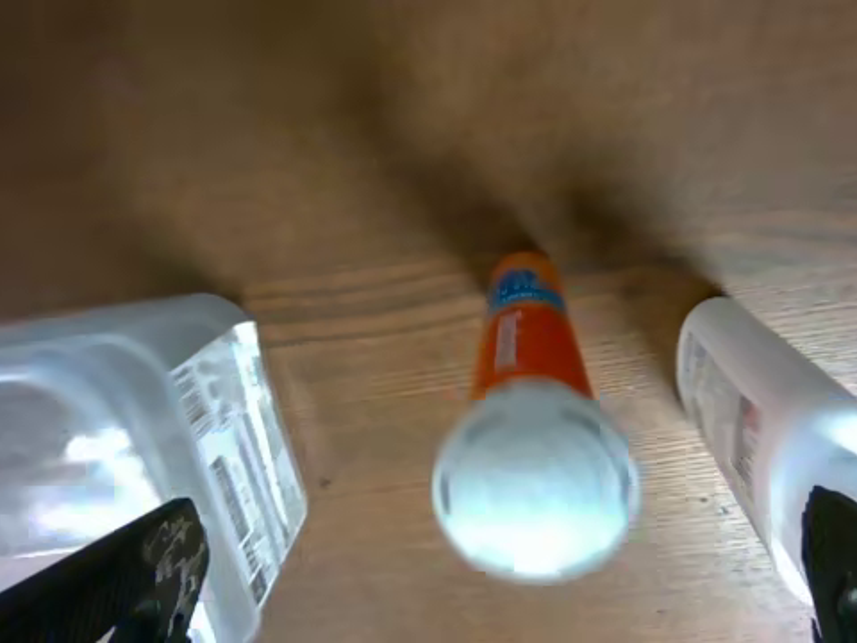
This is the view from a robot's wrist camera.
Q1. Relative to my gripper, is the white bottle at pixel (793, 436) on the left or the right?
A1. To line up with the white bottle at pixel (793, 436), the gripper must shift right.

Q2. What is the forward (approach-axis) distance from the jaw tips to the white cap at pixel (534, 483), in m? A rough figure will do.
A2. Counting only the direction the gripper points, the white cap at pixel (534, 483) is ahead of the jaw tips by 0.01 meters.

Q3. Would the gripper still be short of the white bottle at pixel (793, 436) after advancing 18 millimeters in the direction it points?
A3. Yes

